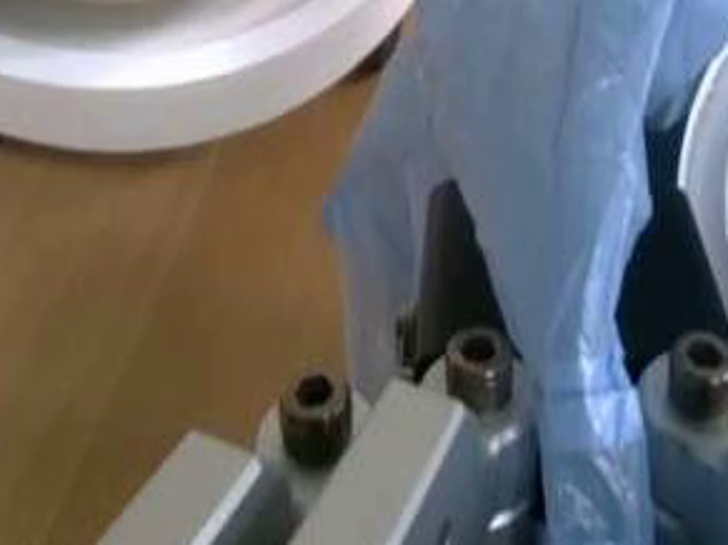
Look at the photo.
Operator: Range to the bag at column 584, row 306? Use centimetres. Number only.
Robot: 9.4
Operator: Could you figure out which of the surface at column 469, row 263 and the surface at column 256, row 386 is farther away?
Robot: surface at column 256, row 386
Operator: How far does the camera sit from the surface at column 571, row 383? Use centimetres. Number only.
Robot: 9.2
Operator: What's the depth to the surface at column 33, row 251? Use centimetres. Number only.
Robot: 47.1
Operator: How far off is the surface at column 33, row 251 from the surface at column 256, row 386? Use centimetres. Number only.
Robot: 13.3
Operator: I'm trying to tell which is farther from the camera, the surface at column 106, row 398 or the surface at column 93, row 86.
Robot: surface at column 106, row 398
